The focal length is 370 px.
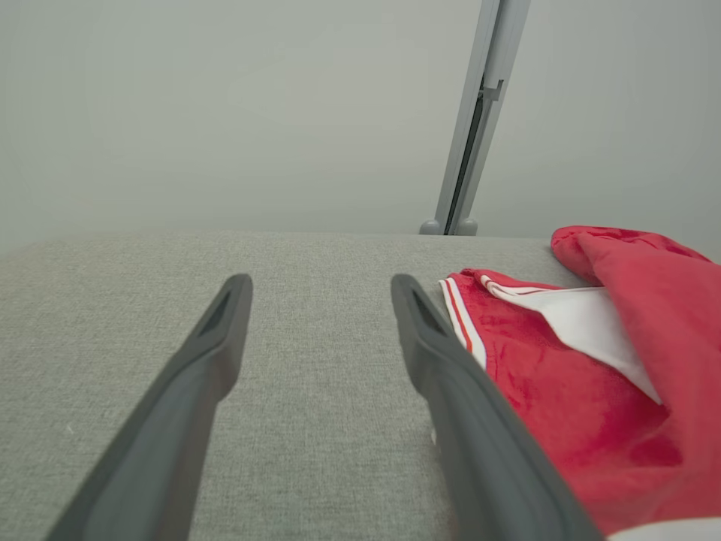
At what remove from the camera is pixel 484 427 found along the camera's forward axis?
6.4cm

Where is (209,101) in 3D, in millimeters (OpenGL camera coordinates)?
(-244, 275, -569)

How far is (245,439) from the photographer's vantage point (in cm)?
18.1

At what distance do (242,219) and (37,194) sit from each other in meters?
0.361

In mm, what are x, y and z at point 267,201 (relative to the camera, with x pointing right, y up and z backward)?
(-174, 129, -675)

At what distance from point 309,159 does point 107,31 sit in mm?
356

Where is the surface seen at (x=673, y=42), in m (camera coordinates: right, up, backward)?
(0.543, 0.395, -0.636)

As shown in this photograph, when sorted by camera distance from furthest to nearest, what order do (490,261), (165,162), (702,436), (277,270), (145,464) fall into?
1. (165,162)
2. (490,261)
3. (277,270)
4. (702,436)
5. (145,464)

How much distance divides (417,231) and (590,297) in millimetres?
510

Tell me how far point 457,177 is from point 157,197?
1.839ft

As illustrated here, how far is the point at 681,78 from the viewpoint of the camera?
2.203 feet

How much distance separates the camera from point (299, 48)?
1.811 ft

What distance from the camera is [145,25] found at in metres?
0.498

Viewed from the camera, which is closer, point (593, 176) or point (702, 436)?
point (702, 436)

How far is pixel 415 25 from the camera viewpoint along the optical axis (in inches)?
22.14

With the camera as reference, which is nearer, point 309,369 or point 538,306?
point 309,369

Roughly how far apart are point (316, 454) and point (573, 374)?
0.146m

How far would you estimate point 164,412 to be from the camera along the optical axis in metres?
0.064

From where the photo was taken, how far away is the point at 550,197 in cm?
77.1

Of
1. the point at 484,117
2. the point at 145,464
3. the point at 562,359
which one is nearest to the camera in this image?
the point at 145,464

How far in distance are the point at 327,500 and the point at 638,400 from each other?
0.161 meters

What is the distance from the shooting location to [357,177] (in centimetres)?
68.0

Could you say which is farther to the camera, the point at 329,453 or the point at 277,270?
the point at 277,270
